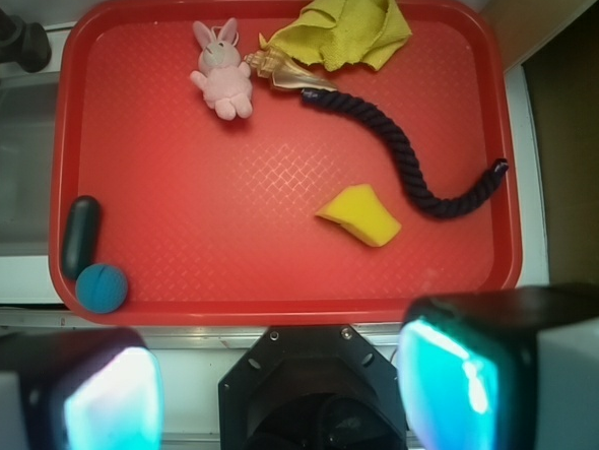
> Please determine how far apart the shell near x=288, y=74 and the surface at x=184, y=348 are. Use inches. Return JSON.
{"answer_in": 10}
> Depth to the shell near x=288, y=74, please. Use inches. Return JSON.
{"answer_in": 11}
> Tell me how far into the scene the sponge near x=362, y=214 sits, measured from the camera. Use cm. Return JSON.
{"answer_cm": 27}
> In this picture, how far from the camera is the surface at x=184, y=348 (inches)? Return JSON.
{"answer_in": 11}
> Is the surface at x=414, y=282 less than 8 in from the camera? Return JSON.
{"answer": false}
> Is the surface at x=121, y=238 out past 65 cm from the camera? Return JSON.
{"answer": false}
